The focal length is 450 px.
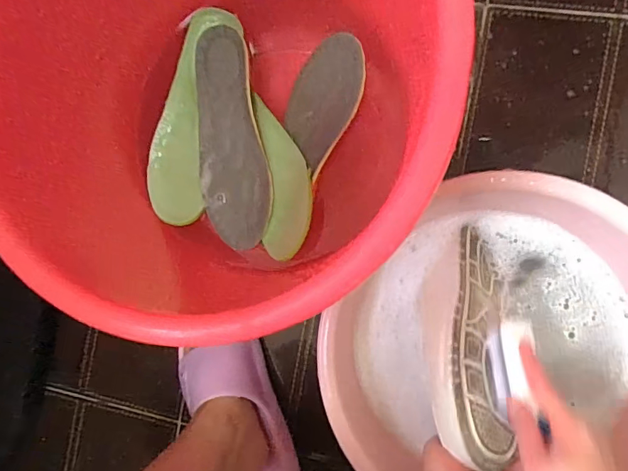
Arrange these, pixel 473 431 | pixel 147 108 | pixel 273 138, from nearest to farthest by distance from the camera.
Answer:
1. pixel 473 431
2. pixel 273 138
3. pixel 147 108

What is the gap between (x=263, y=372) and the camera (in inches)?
22.76

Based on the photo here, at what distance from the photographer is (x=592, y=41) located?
1.756 ft

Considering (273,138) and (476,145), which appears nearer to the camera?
(273,138)

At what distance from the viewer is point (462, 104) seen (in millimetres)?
263

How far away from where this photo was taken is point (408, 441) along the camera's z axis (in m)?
0.488

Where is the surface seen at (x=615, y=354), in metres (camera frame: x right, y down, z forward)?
(0.312, 0.123, 0.466)

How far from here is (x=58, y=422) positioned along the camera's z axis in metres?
0.643

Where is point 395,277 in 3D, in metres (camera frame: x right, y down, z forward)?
(0.089, 0.047, 0.498)

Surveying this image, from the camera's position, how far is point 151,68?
1.754ft

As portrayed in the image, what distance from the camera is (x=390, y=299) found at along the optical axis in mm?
497

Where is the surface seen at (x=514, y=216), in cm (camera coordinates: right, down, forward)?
(21.6, -2.1, 48.7)

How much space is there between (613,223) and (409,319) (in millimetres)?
215

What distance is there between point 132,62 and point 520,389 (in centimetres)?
51.8

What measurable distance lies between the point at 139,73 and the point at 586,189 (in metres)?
0.484

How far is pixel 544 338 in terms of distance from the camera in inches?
18.96

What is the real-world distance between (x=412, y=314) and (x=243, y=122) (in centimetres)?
27.4

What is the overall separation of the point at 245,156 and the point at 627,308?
426 mm

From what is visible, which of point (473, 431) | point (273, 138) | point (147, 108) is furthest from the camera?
point (147, 108)

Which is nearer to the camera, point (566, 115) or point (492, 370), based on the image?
point (492, 370)

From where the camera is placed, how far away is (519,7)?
1.829ft

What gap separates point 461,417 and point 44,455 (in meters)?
0.578

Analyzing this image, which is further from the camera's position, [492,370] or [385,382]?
[385,382]
